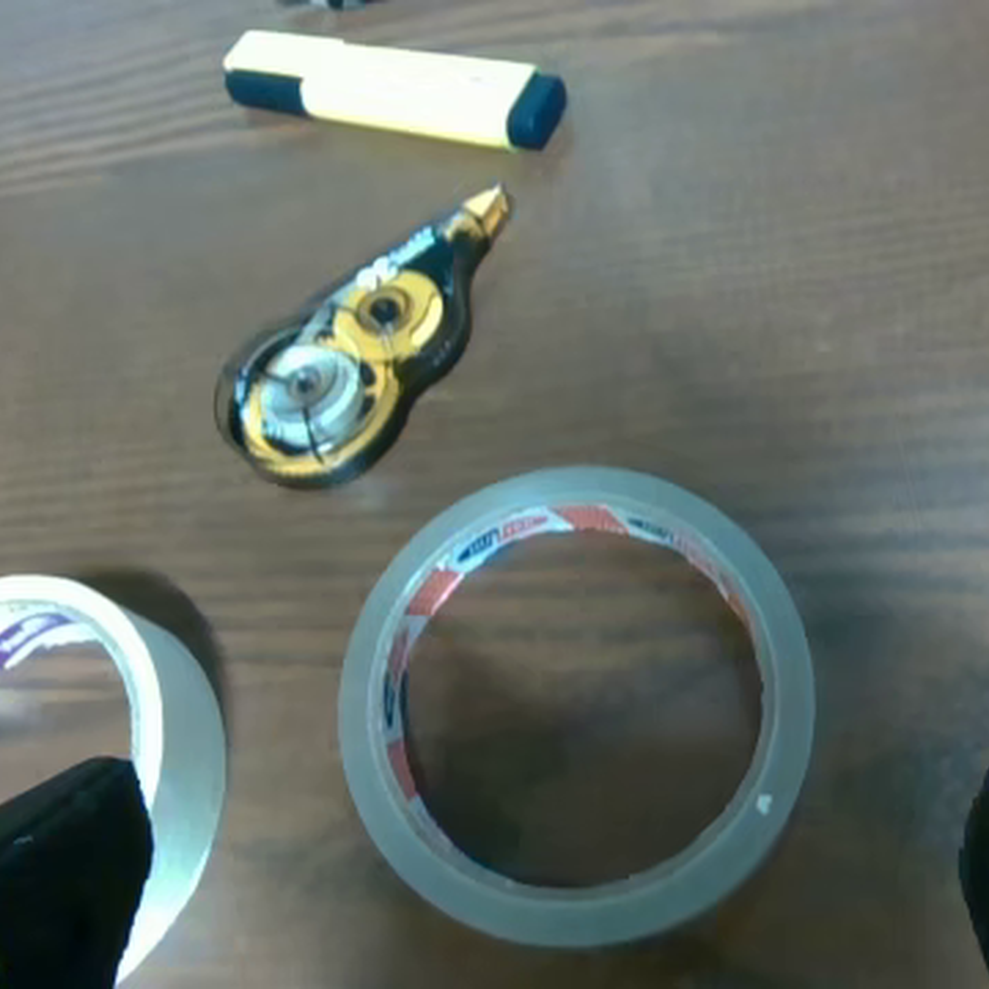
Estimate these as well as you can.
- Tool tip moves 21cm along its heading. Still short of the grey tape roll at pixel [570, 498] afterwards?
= no
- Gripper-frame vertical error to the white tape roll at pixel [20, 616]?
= 4.3cm down
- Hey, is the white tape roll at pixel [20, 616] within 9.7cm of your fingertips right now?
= no
